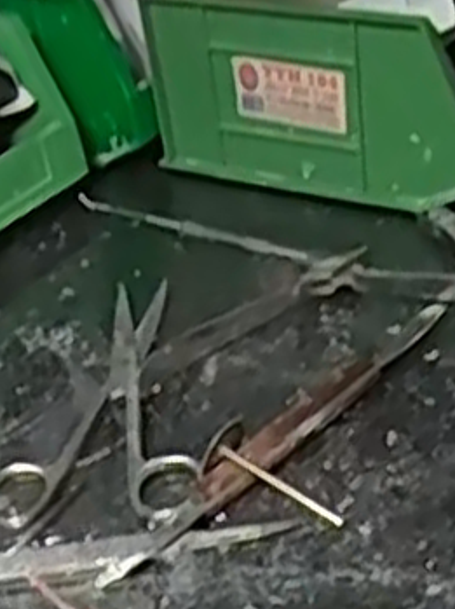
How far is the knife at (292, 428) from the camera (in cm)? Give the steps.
Edges: (99, 576), (440, 320)
True size across the view ~ 14.1 cm
Size in pixels = sqrt((440 - 99)**2 + (576 - 320)**2) = 426 px
Focal length ~ 1180 px
Depth = focal length * true size / size in pixels = 1180 * 14.1 / 426 = 39.1 cm
